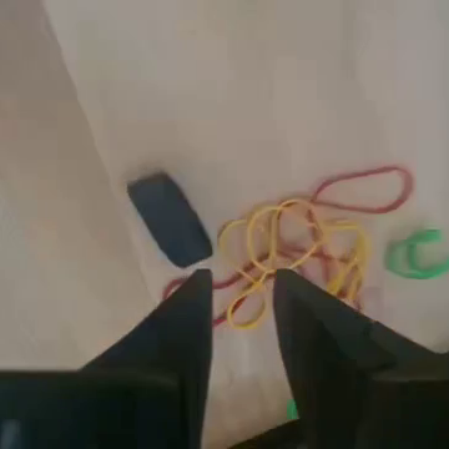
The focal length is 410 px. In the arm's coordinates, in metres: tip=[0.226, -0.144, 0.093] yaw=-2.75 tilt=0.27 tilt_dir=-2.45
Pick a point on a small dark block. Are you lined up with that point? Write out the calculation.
Small dark block: at (170, 218)
Where the gripper would land: (165, 205)
Error right in the image: about 0.003 m
Error up in the image: about -0.008 m
Image right, in the arm's axes = (cos(yaw), sin(yaw)) = (cos(-2.75), sin(-2.75)) = (-0.924, -0.382)
Image up, in the arm's axes = (-sin(yaw), cos(yaw)) = (0.382, -0.924)
Move = error right * image right + error up * image up = 0.003 * (-0.924, -0.382) + (-0.008) * (0.382, -0.924) = (-0.006, 0.006) m
Goal = tip + move = (0.226, -0.144) + (-0.006, 0.006) = (0.220, -0.138) m
Length of the move = sqrt((-0.006)^2 + 0.006^2) = 0.008 m
Lined up (within 0.02 m)? 0.008 < 0.02, so yes
